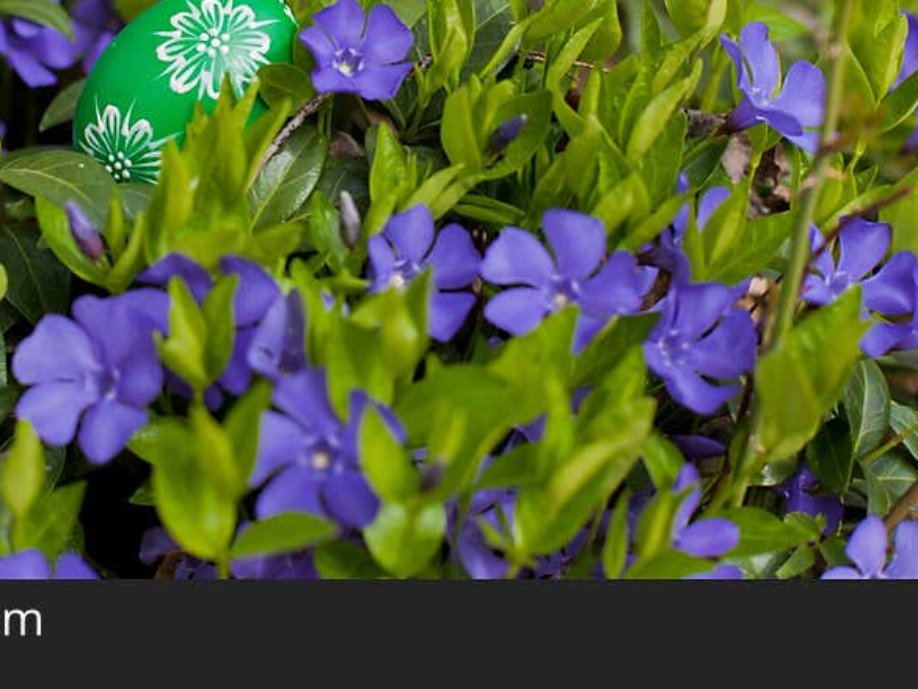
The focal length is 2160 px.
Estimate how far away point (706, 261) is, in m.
0.424
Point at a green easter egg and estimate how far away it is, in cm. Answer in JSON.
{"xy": [176, 71], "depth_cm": 46.3}
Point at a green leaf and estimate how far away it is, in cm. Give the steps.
Location: (805, 377)
Endpoints: (760, 457), (856, 287)
Span in pixels = √((856 − 760)² + (457 − 287)²) = 195 px
Actual span ≈ 3.6 cm
Depth = focal length × actual span ÷ span in pixels = 2160 × 3.6 ÷ 195 = 39.9 cm
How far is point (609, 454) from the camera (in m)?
0.384
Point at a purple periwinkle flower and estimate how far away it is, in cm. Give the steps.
Location: (93, 372)
Endpoints: (47, 443), (145, 289)
Span in pixels = √((145 − 47)² + (443 − 289)²) = 183 px
Actual span ≈ 3.4 cm
Depth = focal length × actual span ÷ span in pixels = 2160 × 3.4 ÷ 183 = 40.1 cm
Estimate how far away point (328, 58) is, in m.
0.454
